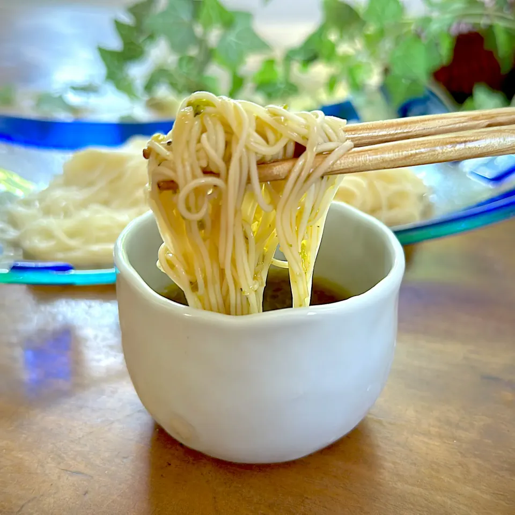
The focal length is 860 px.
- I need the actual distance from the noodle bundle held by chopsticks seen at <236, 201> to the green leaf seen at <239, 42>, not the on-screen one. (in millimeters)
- About 291 mm.
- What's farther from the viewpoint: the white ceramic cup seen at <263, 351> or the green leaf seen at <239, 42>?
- The green leaf.
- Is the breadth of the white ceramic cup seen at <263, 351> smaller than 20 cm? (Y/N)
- Y.
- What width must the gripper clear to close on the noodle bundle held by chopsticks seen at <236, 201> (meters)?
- About 0.055 m.
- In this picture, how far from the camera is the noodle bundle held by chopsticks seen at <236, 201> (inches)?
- About 10.2 in.
